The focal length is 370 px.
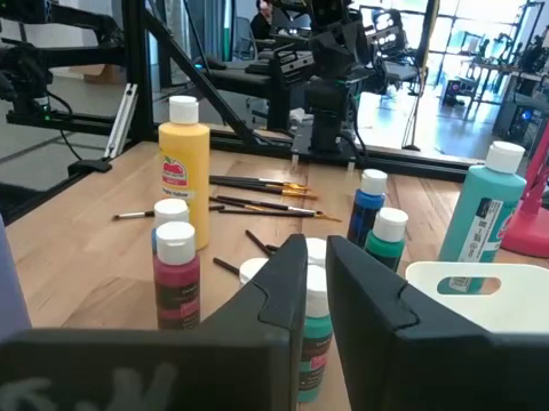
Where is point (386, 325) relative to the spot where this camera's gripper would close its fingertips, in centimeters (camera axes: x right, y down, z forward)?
(0.4, 0.1, -4.7)

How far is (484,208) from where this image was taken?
329mm

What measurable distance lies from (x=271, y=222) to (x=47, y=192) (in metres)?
0.304

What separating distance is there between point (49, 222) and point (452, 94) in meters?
5.136

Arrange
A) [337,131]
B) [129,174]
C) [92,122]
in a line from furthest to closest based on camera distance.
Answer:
[92,122]
[337,131]
[129,174]

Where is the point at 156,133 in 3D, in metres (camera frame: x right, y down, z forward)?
(-0.233, -0.144, 0.742)

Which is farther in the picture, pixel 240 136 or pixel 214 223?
pixel 240 136

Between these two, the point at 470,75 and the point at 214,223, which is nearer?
the point at 214,223

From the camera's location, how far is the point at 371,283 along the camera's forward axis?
73 mm

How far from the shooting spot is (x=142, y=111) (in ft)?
2.338

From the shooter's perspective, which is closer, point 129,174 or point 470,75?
point 129,174

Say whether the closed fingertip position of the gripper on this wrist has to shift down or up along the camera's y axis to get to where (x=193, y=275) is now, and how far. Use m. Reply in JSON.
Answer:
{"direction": "down", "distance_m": 0.032}

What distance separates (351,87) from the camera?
2.180 ft

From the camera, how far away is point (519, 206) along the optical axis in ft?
1.758

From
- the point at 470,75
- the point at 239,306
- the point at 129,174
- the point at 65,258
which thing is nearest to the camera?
the point at 239,306

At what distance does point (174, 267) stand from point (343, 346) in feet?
0.635

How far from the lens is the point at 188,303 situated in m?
0.276

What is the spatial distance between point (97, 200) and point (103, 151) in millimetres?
234

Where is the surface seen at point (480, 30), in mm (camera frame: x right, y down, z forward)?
(2517, -2141, 4411)

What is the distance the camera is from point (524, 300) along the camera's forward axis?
30.8 centimetres

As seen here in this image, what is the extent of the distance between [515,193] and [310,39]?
32.4cm

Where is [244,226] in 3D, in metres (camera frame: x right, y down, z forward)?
(-0.038, 0.027, 0.476)

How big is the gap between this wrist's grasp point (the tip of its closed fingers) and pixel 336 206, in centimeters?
45.2

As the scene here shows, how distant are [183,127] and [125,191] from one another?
0.219m

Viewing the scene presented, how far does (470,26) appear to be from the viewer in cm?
441.6

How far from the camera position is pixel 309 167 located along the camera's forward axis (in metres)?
0.690

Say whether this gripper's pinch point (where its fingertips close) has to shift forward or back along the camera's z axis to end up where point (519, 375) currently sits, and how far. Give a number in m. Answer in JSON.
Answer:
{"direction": "back", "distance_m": 0.074}
